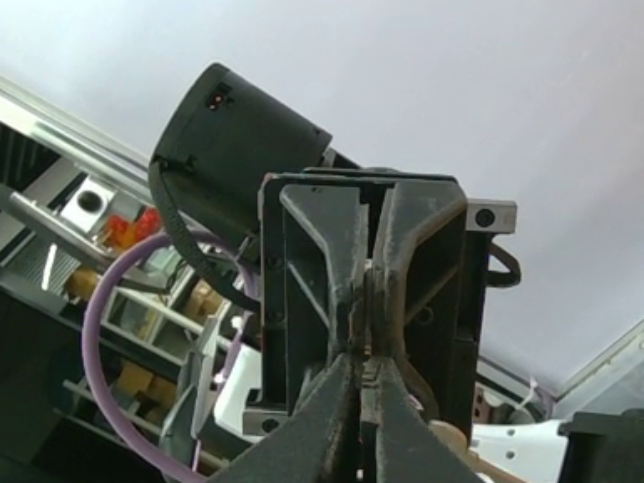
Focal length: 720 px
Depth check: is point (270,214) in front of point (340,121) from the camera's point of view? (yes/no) yes
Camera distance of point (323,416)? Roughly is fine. roughly 0.11 m
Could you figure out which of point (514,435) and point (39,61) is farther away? point (39,61)
